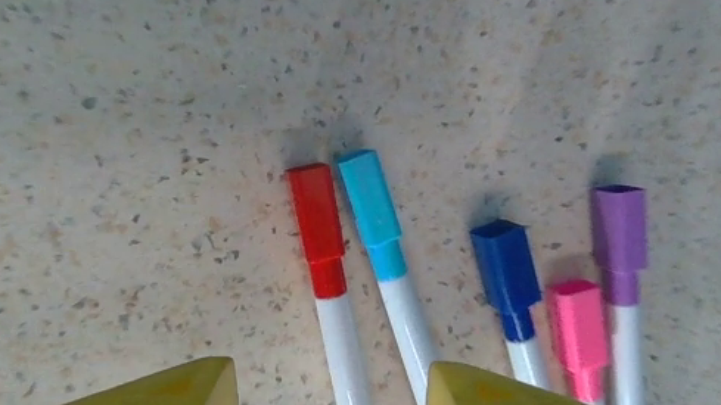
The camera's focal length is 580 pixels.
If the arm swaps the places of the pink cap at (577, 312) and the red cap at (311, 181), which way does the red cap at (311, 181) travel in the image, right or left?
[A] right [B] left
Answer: [A] right
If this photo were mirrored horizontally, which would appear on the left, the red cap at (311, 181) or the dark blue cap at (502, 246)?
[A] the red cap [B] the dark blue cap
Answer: [B] the dark blue cap
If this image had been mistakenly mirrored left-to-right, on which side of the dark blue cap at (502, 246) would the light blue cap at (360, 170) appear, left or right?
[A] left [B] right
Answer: [B] right
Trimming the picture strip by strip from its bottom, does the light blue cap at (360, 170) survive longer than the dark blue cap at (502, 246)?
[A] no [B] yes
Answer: [B] yes
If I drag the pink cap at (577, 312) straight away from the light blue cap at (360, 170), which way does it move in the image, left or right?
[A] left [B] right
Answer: [B] right
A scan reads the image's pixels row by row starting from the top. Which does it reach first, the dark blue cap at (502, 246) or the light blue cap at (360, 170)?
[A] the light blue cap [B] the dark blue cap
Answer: [A] the light blue cap
